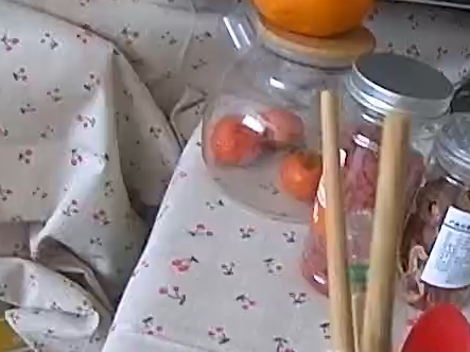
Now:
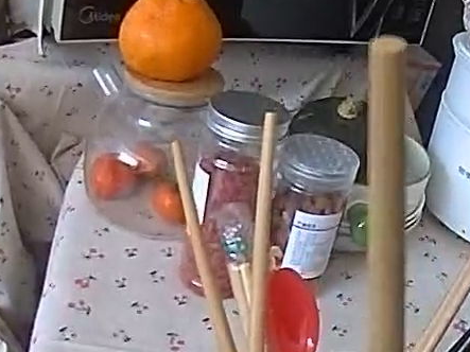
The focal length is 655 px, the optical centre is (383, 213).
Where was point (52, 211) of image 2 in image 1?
[166, 173]
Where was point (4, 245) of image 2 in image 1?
[107, 206]
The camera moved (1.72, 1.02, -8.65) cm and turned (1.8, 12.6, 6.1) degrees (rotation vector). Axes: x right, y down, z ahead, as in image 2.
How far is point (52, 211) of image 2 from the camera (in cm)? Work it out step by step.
Same point in image 1: (166, 173)
Lens distortion: too large to triangulate
Depth ≈ 59.6 cm
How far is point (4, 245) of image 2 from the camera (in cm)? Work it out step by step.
Same point in image 1: (107, 206)
Lens distortion: too large to triangulate
Depth ≈ 54.7 cm
